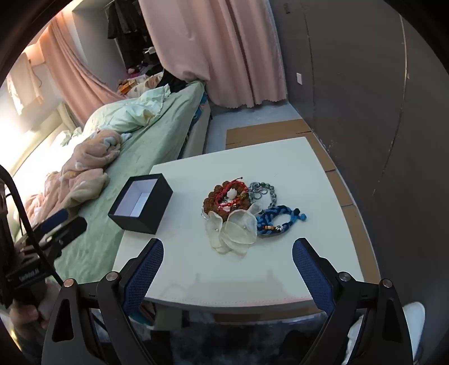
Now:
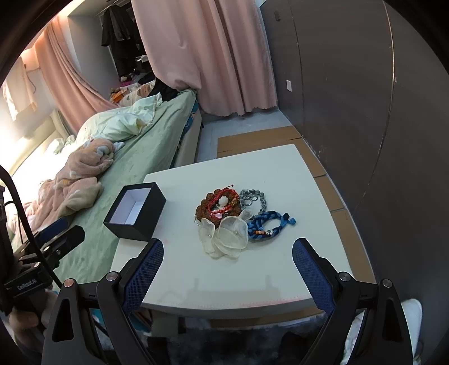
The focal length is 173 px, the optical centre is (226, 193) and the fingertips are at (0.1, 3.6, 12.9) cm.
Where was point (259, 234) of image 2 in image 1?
[268, 230]
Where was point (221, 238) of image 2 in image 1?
[229, 233]
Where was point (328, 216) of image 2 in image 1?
[339, 212]
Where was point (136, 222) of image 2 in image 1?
[141, 214]
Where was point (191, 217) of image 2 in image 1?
[198, 209]
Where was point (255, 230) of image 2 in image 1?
[264, 225]
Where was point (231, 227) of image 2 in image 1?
[239, 221]
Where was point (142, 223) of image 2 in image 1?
[147, 215]
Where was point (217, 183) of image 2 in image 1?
[226, 176]
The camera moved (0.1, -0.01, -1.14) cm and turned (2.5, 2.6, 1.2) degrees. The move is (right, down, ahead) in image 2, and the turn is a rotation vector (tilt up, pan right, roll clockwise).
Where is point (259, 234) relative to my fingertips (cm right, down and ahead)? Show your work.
In image 1: (268, 230)
Lens distortion: small
Without the rotation = (268, 230) rotated by (-2.5, -2.6, -1.2) degrees = (261, 237)
Shift in y = 237 - 234 = 3 px, too small to triangulate
Depth by eye: about 25.4 cm
Right of the camera: about 4.9 cm
Down from the camera: about 6.3 cm
From the fingertips = (right, down, depth) - fingertips = (4.9, 6.3, 25.4) - (0.1, 3.6, 12.9) = (4.8, 2.7, 12.5) cm
Would closing now pinch that exact spot? no
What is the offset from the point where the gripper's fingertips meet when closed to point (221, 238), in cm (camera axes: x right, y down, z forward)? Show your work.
In image 1: (229, 233)
Lens distortion: small
Without the rotation = (229, 233) rotated by (-2.5, -2.6, -1.2) degrees = (222, 241)
Shift in y = 241 - 238 = 3 px, too small to triangulate
Depth by eye: about 27.1 cm
Right of the camera: about -0.8 cm
Down from the camera: about 7.3 cm
From the fingertips = (right, down, depth) - fingertips = (-0.8, 7.3, 27.1) - (0.1, 3.6, 12.9) = (-0.9, 3.7, 14.2) cm
Would closing now pinch that exact spot? no
